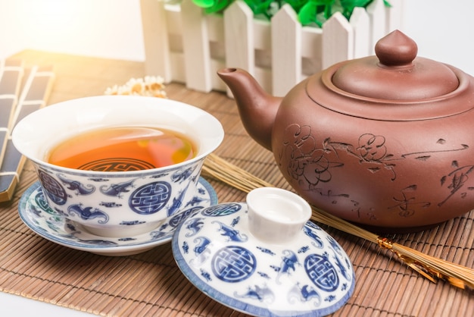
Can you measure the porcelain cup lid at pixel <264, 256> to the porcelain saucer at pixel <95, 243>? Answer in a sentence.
As the crow flies, the porcelain cup lid at pixel <264, 256> to the porcelain saucer at pixel <95, 243> is 9.0 cm.
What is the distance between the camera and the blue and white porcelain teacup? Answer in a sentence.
By my estimate, the blue and white porcelain teacup is 45.8 cm from the camera.
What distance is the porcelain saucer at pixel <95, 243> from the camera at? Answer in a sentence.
From where the picture was taken, the porcelain saucer at pixel <95, 243> is about 47.6 cm away.
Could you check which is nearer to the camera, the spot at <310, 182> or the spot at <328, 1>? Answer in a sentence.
In the depth comparison of the spot at <310, 182> and the spot at <328, 1>, the closer one is the spot at <310, 182>.
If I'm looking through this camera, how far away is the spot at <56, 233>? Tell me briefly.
The depth of the spot at <56, 233> is 48.3 cm.
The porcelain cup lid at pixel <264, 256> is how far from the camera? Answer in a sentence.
The camera is separated from the porcelain cup lid at pixel <264, 256> by 44.4 cm.
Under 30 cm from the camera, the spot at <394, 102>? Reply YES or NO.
NO.
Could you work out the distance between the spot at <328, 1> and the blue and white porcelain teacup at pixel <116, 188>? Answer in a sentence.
The direct distance between the spot at <328, 1> and the blue and white porcelain teacup at pixel <116, 188> works out to 26.4 cm.
